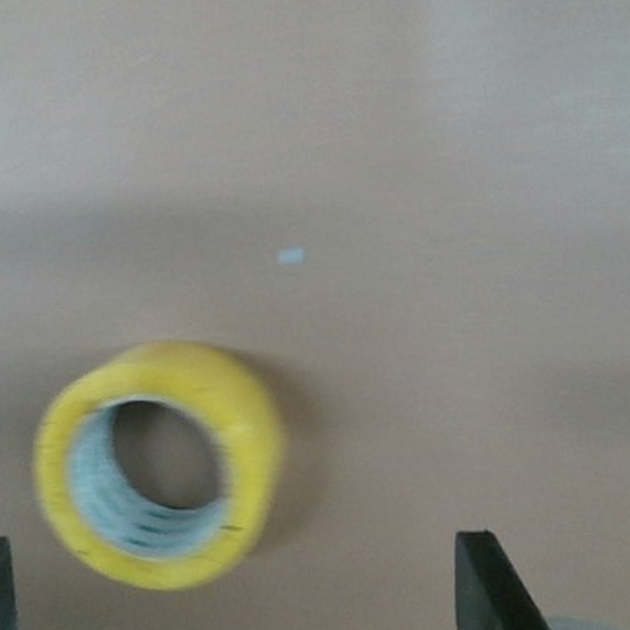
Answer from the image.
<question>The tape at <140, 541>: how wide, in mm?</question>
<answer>110 mm</answer>
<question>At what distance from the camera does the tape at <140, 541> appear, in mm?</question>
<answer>361 mm</answer>
